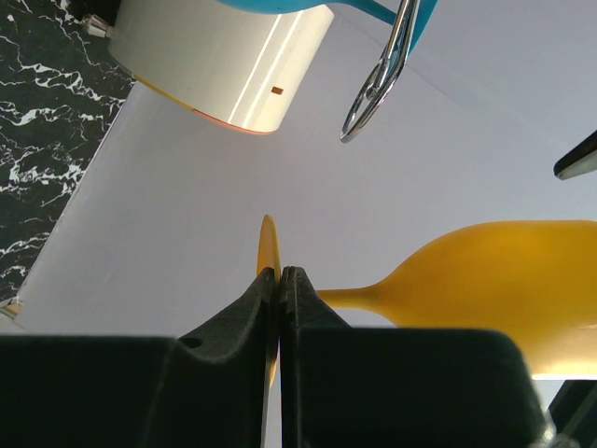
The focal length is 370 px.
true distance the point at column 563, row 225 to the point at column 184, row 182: 60.0 centimeters
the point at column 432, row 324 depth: 16.0 centimeters
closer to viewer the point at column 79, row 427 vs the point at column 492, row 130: the point at column 79, row 427
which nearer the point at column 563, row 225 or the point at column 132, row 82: the point at column 563, row 225
